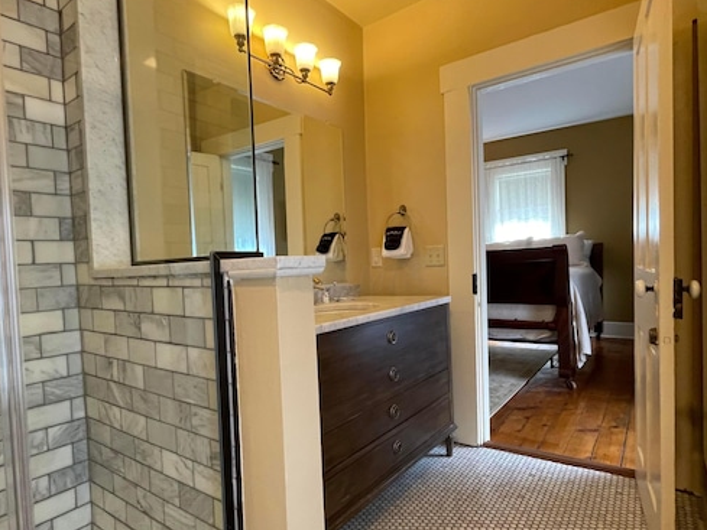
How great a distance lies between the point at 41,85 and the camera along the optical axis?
140 centimetres

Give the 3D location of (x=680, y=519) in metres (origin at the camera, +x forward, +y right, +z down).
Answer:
(1.68, 1.25, 0.98)

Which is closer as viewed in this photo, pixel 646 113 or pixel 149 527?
pixel 149 527

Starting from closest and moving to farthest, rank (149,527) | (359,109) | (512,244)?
1. (149,527)
2. (359,109)
3. (512,244)

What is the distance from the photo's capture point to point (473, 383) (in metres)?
2.31

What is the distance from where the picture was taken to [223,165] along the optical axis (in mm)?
1659

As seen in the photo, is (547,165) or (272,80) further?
(547,165)

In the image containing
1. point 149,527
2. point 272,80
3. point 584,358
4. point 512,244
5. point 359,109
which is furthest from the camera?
point 512,244

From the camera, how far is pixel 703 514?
63.8 inches

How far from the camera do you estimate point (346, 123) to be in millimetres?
2540

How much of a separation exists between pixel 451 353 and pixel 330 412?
1110 millimetres

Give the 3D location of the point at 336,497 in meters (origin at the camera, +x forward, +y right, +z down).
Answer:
(1.42, -0.06, 0.78)

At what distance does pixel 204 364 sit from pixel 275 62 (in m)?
1.61

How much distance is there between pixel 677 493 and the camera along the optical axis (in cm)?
183

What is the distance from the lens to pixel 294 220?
216 cm

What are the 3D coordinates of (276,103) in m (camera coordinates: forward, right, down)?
(2.14, -0.38, -0.80)

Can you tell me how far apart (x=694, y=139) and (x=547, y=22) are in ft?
2.91

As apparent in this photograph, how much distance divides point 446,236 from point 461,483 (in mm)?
1236

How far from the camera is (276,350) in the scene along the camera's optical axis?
3.12 feet

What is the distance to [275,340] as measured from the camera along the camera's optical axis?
953mm

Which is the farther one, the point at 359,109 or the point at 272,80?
the point at 359,109

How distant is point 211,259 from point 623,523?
180 cm

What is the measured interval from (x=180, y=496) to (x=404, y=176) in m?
1.97
